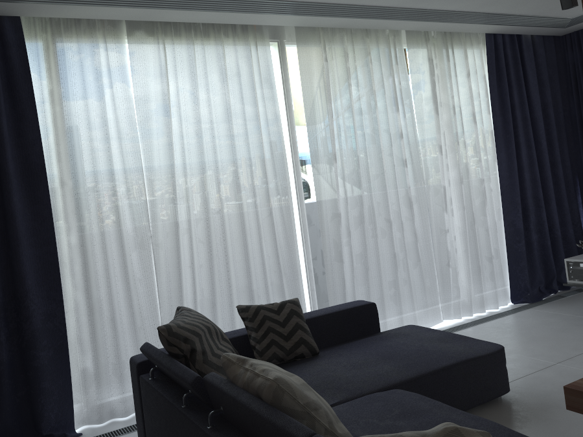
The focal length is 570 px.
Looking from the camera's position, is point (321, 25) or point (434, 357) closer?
point (434, 357)

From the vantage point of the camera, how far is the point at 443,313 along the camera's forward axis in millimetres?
5012

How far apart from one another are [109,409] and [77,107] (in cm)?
194

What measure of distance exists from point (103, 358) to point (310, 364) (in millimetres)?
1368

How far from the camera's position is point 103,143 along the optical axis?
366 cm

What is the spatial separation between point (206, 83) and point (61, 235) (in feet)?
4.67

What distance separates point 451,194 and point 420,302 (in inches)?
39.0

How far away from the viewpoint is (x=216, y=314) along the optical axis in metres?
4.01

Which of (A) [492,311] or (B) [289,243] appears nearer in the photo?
(B) [289,243]

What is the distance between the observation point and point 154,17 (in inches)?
144

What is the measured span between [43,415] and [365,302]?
2.11 meters

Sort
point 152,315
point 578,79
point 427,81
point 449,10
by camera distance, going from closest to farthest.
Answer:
point 152,315
point 449,10
point 427,81
point 578,79

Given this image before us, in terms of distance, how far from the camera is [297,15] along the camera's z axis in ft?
13.1

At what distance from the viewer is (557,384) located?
3450mm

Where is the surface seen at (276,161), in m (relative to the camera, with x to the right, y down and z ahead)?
(-0.11, -0.43, 4.31)

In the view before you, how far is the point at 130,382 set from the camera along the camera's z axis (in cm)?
377

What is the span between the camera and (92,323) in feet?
11.8

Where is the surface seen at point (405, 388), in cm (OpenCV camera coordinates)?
(57, 84, 294)

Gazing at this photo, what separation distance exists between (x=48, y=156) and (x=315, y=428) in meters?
2.42

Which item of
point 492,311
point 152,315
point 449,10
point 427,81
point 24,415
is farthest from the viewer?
point 492,311

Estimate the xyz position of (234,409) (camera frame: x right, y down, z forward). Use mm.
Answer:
(-211, 699, 2153)

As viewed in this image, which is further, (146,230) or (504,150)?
(504,150)

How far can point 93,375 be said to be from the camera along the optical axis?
3.63m
